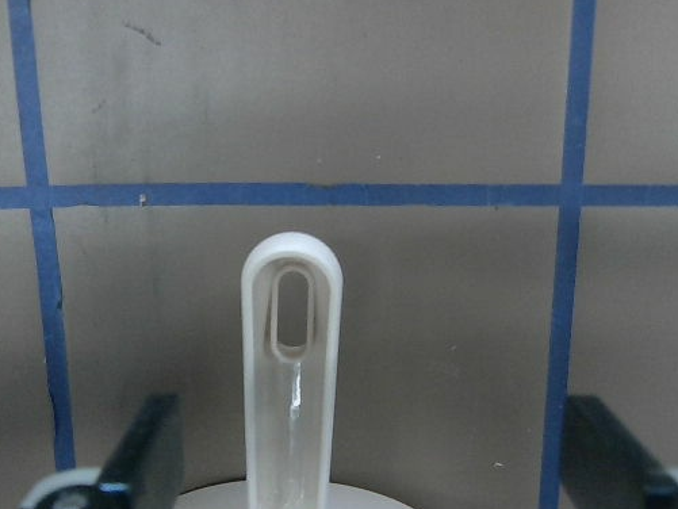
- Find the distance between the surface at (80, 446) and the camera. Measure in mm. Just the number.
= 296
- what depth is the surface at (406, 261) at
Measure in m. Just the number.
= 0.286
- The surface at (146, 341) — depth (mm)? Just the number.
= 288
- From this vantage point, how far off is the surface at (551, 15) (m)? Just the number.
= 0.270
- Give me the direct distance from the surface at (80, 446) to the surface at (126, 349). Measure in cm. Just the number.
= 5.4
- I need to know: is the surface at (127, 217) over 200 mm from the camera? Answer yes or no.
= yes
